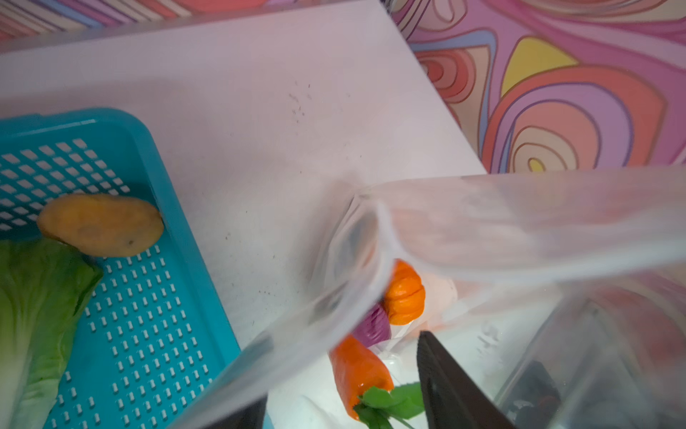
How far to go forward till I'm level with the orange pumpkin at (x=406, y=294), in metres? The orange pumpkin at (x=406, y=294) is 0.151 metres ahead.
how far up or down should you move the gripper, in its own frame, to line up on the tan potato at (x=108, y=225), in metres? The TCP, moving up or down in the tool frame to center on the tan potato at (x=108, y=225), needs to go 0.023 metres down.
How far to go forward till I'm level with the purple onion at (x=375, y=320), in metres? The purple onion at (x=375, y=320) is 0.131 metres ahead.
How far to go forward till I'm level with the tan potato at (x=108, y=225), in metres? The tan potato at (x=108, y=225) is 0.133 metres ahead.
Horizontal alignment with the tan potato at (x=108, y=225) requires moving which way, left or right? Going by the photo, left.
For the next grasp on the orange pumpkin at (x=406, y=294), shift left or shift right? Should be right.
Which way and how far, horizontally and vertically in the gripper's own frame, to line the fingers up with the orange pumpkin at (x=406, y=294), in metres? You'd move 0.075 metres to the right and 0.123 metres down.
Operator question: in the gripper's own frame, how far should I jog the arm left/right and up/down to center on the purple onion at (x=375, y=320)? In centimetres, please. In gripper coordinates, pointing the fingers straight at the purple onion at (x=375, y=320) calls for a shift of 3.7 centimetres to the right and 14.1 centimetres down.
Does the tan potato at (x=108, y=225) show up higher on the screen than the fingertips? Yes.
